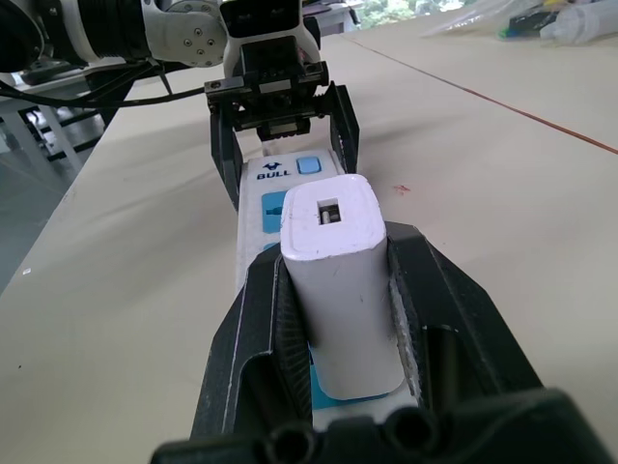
1. Is it the case that the white charger at pixel [339, 261] is closer to the camera than point [264, 181]? Write 1 for yes and 0 for no.
1
2. Estimate depth: point [248, 350]. Use m.
0.063
3. Compute the depth difference, point [277, 48] minus point [337, 188]. Use m.
0.131
